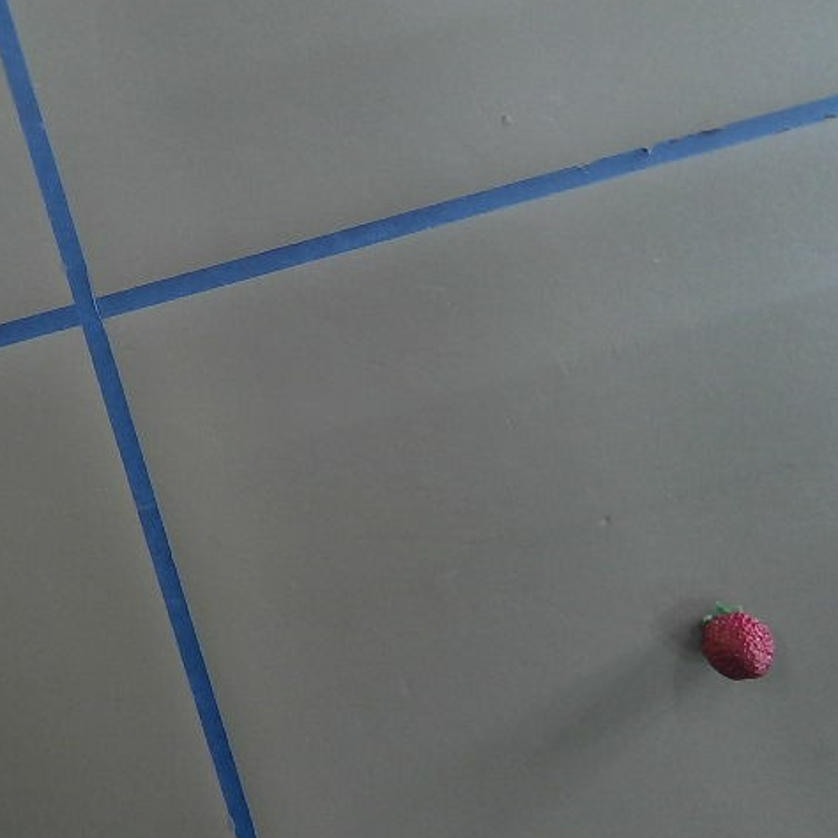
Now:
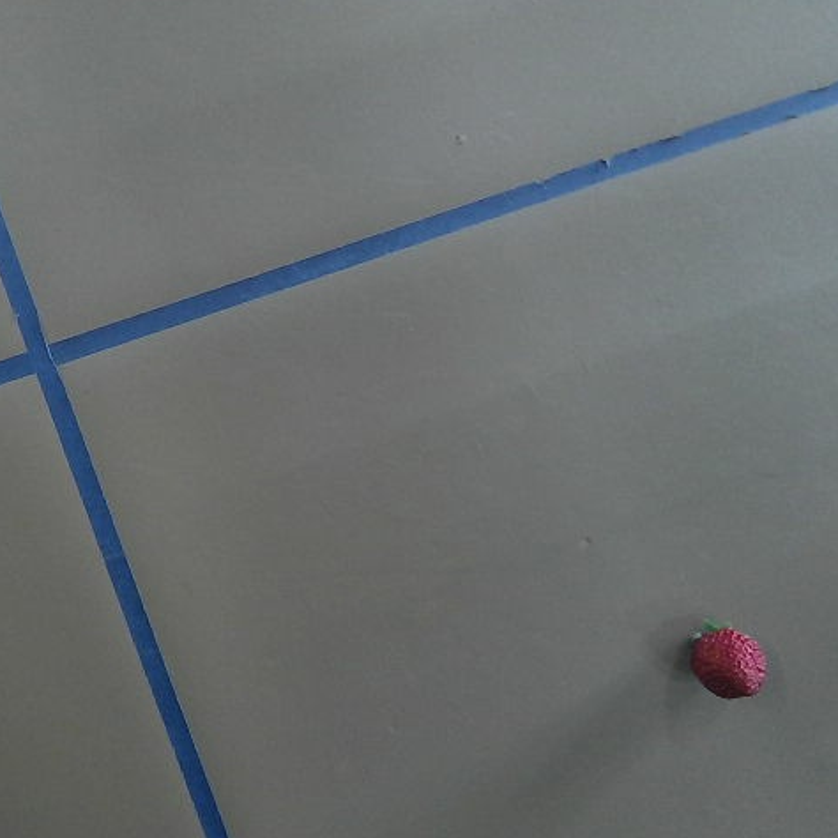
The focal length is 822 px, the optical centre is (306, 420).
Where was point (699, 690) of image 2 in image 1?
[707, 670]
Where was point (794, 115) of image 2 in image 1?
[834, 115]
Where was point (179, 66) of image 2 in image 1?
[237, 33]
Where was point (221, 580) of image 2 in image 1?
[249, 537]
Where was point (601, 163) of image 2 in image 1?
[643, 151]
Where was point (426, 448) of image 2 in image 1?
[456, 419]
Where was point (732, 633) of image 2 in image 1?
[743, 617]
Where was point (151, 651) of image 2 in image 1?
[177, 601]
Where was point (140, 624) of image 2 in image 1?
[168, 575]
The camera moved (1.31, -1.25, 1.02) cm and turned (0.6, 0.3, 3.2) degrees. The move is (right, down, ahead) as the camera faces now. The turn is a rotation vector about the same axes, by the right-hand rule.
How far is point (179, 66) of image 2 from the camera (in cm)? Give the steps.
In image 1: (237, 33)
Lens distortion: small
Corrected for the turn = (237, 33) rotated by (-0.6, -0.3, -3.2) degrees = (212, 48)
Disparity in x = 212 - 179 = 33 px
Pixels from centre = 212 - 306 = -94 px
Depth = (focal length * move right - pixels from centre * move ahead) / disparity = (822 * 1.31 - (-94) * 1.02) / 33 = (1076.82 - (-95.88)) / 33 = 1172.7 / 33 = 35.5 cm
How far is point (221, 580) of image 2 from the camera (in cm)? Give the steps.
In image 1: (249, 537)
Lens distortion: small
Corrected for the turn = (249, 537) rotated by (-0.6, -0.3, -3.2) degrees = (251, 549)
Disparity in y = 549 - 580 = -31 px
Pixels from centre = 549 - 420 = 129 px
Depth = (focal length * move down - pixels from centre * move ahead) / disparity = (822 * (-1.25) - 129 * 1.02) / (-31) = (-1027.5 - 131.58) / (-31) = -1159.08 / (-31) = 37.4 cm
